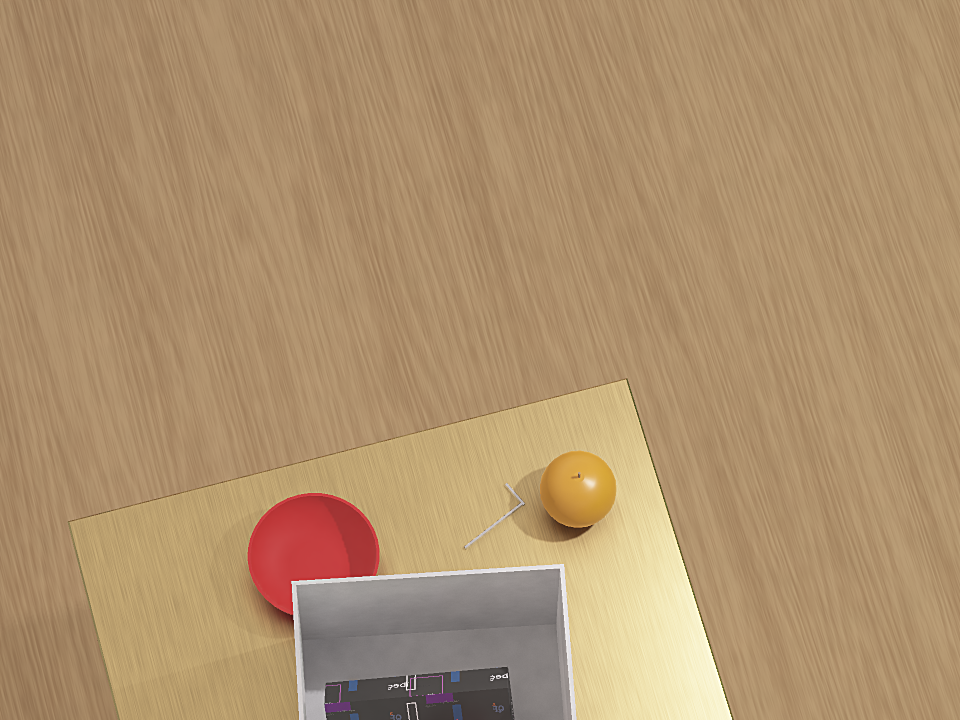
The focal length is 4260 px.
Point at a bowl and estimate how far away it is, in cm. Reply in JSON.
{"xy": [310, 545], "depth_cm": 424.1}
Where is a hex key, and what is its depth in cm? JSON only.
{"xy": [501, 519], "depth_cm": 425.3}
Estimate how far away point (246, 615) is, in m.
4.218
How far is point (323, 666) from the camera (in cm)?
419.5
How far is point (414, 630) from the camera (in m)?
4.201
